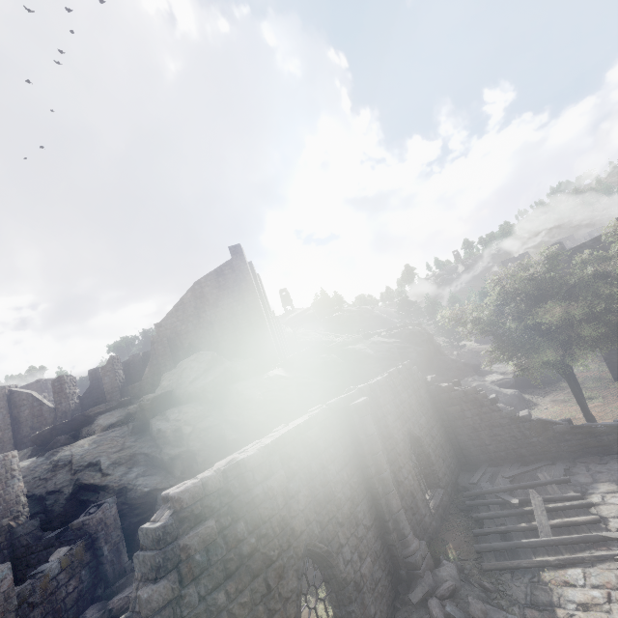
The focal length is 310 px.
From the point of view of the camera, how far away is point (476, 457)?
1770 centimetres

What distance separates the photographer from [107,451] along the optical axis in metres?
20.0

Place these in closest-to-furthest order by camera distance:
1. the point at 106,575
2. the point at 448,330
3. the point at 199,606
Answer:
the point at 199,606
the point at 106,575
the point at 448,330

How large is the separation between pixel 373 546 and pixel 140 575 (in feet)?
23.5

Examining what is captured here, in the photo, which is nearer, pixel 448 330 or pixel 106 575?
pixel 106 575

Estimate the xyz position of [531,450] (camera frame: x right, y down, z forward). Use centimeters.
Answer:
(1165, 740, 1617)

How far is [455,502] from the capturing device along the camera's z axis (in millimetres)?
14938

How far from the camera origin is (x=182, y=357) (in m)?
29.3

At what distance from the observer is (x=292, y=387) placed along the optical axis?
22.2 metres

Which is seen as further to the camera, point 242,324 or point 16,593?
point 242,324

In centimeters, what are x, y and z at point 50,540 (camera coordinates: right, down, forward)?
(-1233, 1104, 1475)

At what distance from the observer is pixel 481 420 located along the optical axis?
17.5 meters

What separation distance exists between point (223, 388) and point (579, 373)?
34.7 m

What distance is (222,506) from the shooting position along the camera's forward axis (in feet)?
22.1

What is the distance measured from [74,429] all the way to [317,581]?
23518 millimetres

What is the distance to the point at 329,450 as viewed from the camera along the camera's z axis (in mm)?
10031

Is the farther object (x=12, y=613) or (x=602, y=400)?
(x=602, y=400)

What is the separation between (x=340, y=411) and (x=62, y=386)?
2989 cm

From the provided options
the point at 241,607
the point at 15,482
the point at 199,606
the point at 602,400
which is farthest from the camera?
the point at 602,400

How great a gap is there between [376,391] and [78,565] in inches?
586

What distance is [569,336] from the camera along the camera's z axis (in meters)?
16.5

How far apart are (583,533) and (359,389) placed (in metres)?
8.68

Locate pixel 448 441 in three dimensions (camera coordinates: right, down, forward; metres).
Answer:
(8.08, 7.69, 17.89)
